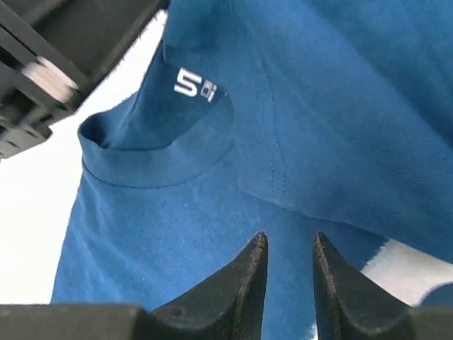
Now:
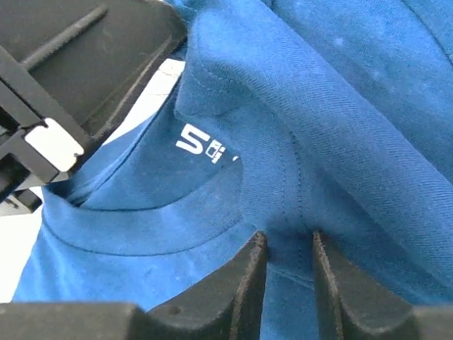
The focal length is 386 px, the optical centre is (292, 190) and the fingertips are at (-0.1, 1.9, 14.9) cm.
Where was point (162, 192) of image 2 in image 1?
[168, 130]
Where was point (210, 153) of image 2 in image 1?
[205, 93]
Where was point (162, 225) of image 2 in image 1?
[171, 160]
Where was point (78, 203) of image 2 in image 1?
[106, 145]
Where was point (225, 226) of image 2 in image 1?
[221, 155]
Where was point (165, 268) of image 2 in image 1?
[176, 197]
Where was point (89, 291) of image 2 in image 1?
[119, 218]
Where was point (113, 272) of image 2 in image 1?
[137, 203]
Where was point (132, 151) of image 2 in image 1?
[138, 96]
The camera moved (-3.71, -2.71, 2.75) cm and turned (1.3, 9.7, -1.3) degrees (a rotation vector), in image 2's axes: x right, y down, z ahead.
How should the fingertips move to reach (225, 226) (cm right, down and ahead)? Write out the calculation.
Match in image 1: (221, 155)
Lens distortion: small
Without the rotation = (221, 155) rotated by (-1.3, -9.7, 1.3) degrees = (152, 160)
Shift in x = 152 − 225 = -73 px
Pixels from centre = 152 − 292 = -140 px
Depth = (focal length × move right − pixels from centre × move ahead) / shift = (386 × (-3.71) − (-140) × 2.75) / (-73) = (-1432.06 − (-385)) / (-73) = -1047.06 / (-73) = 14.3 cm
Right of the camera = (x − centre x) × depth / focal length = (225 − 292) × 14.3 / 386 = -2.5 cm
Down from the camera = (y − centre y) × depth / focal length = (226 − 190) × 14.3 / 386 = 1.3 cm
Offset = (right, down, depth) − fingertips = (-2.5, 1.3, 14.3) − (-0.1, 1.9, 14.9) = (-2.4, -0.6, -0.6) cm
Would closing now pinch that exact spot? maybe
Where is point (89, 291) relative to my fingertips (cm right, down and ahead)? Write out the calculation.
Match in image 1: (119, 218)
Lens distortion: small
Without the rotation = (119, 218) rotated by (-1.3, -9.7, 1.3) degrees = (32, 225)
Shift in y = 225 − 291 = -66 px
Pixels from centre = 225 − 190 = 35 px
Depth = (focal length × move down − pixels from centre × move ahead) / shift = (386 × (-2.71) − 35 × 2.75) / (-66) = (-1046.06 − 96.25) / (-66) = -1142.31 / (-66) = 17.3 cm
Right of the camera ≈ -9.2 cm
Down from the camera ≈ 4.6 cm
Offset = (right, down, depth) − fingertips = (-9.2, 4.6, 17.3) − (-0.1, 1.9, 14.9) = (-9.1, 2.7, 2.4) cm
Would closing now pinch that exact spot? no
